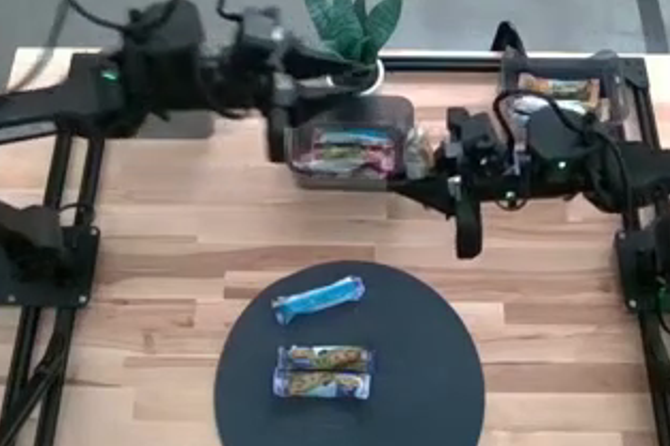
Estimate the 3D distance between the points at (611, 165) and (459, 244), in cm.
18.8
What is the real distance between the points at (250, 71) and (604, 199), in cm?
39.3
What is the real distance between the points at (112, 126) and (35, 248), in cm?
30.9
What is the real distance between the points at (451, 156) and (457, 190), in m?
0.044
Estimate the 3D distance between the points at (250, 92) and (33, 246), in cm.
40.7
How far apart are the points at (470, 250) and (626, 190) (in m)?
0.176
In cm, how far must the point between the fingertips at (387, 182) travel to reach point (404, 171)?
2.3
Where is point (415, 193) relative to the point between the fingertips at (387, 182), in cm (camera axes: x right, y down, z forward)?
3.1, 1.2, -1.4
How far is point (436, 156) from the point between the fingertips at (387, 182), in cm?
6.4
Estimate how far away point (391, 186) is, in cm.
78.0
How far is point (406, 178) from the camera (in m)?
0.790
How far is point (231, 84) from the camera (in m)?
0.684
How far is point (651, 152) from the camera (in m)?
0.730
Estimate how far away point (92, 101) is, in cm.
67.5
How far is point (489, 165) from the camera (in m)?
0.702
